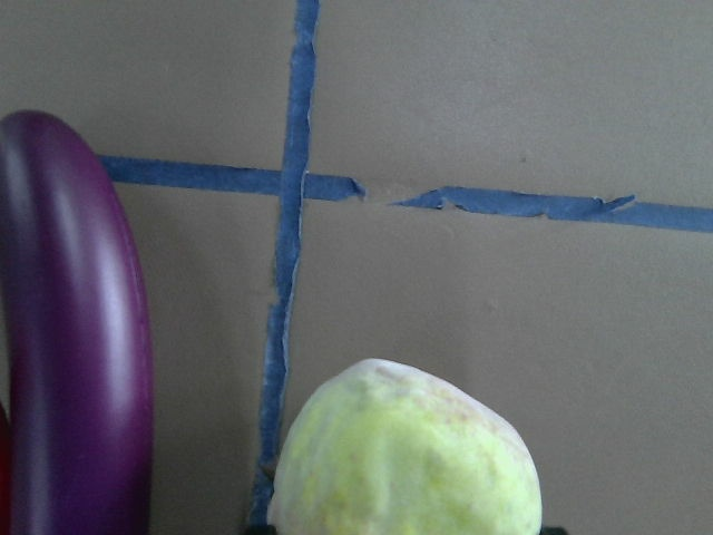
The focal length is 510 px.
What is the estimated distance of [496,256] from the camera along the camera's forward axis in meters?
0.206

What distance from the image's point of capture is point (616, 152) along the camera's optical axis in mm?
215

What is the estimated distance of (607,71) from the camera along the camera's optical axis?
21.9 cm

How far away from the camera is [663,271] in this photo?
0.210m

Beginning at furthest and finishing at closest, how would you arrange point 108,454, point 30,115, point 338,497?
point 30,115 → point 108,454 → point 338,497

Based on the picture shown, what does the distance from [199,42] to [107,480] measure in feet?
0.542

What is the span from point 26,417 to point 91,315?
0.036 meters

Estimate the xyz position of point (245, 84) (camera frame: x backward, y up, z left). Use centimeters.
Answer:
(-20.8, 7.3, 4.5)

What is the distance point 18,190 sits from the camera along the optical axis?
0.539 feet

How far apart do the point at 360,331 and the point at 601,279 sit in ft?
0.326

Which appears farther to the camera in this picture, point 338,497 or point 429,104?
point 429,104

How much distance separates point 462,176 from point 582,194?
50 mm

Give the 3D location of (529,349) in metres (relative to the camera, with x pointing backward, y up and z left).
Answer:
(-0.203, -0.033, -0.068)

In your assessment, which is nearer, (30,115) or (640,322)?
(30,115)

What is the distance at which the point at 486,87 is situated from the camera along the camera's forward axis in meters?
0.215

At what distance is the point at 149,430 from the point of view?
0.170 metres

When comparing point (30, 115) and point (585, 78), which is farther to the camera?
point (585, 78)

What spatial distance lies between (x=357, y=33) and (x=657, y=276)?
15.9 cm

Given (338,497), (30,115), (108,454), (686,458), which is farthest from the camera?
(686,458)

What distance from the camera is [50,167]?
0.167 meters

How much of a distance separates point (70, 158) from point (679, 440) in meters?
0.247

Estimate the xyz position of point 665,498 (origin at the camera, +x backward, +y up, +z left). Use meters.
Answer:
(-0.199, -0.090, -0.119)

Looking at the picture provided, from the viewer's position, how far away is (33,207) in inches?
6.40
